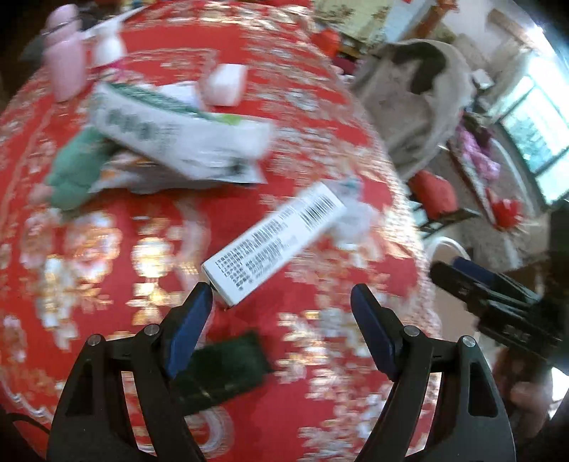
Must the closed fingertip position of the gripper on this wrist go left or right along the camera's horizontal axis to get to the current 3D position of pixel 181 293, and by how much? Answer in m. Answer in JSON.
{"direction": "left", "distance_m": 0.070}

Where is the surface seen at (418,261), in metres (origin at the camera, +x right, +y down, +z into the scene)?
(0.166, 0.035, 0.226)

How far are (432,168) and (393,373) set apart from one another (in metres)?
2.710

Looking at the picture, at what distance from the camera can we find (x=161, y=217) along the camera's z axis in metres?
0.154

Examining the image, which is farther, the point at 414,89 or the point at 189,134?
the point at 414,89

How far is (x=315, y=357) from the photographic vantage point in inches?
5.85

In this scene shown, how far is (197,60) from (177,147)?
0.301 m

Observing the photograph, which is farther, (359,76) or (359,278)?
(359,76)

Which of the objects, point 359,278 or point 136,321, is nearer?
point 136,321

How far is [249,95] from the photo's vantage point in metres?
0.248

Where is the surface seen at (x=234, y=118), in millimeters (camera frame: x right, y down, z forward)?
(-42, -101, 174)

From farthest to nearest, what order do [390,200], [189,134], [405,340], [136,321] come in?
[390,200] > [136,321] > [189,134] > [405,340]

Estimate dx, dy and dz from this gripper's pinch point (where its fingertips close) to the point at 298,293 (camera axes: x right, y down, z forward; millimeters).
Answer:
(14, 13, 36)

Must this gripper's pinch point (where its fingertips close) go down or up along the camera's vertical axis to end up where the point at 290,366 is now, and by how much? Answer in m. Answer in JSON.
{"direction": "down", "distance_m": 0.065}

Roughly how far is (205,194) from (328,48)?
116.7 centimetres

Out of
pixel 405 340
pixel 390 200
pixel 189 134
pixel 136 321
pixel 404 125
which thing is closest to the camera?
pixel 405 340

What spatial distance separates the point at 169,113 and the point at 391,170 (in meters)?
0.288

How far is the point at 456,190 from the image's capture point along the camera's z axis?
5.566ft

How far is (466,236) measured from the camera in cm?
161.6

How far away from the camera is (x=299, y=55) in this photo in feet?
1.227

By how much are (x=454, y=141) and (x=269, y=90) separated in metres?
2.469

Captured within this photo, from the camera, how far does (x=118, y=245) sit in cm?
13.4

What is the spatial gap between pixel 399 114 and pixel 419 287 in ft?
2.289

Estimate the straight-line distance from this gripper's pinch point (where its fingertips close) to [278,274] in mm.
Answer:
37

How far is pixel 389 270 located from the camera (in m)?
0.204

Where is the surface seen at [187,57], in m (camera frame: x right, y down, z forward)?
(-0.160, -0.296, 0.257)

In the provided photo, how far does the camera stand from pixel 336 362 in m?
0.151
